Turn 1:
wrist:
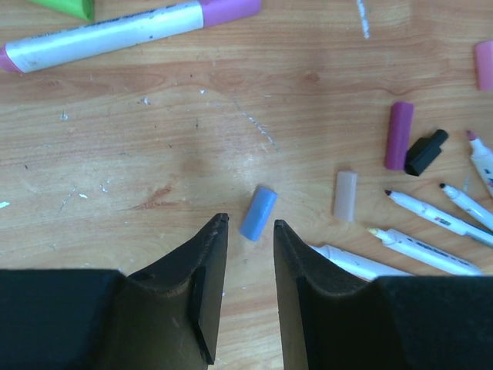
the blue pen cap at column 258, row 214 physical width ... 0.5 inches
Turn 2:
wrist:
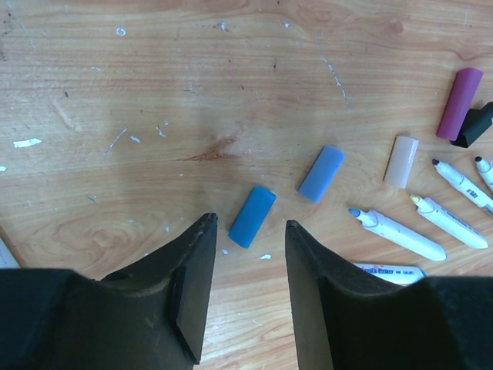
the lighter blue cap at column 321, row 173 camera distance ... 6.2 inches
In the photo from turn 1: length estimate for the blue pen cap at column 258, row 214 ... 1.2 inches
